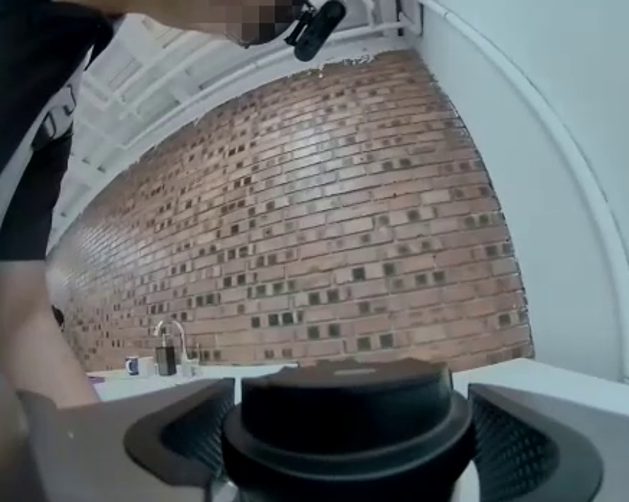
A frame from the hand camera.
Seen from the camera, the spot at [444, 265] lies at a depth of 26 inches.
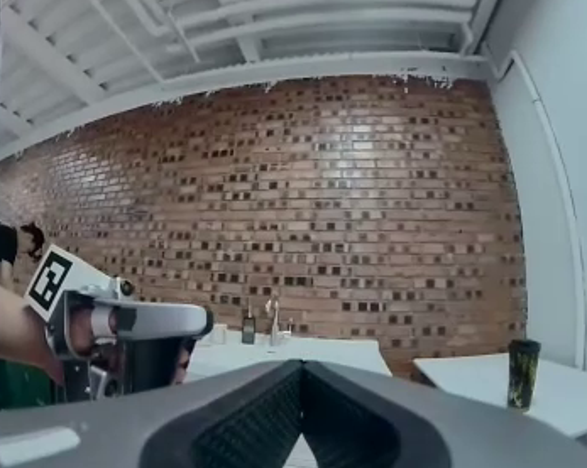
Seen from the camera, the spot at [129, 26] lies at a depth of 59 inches.
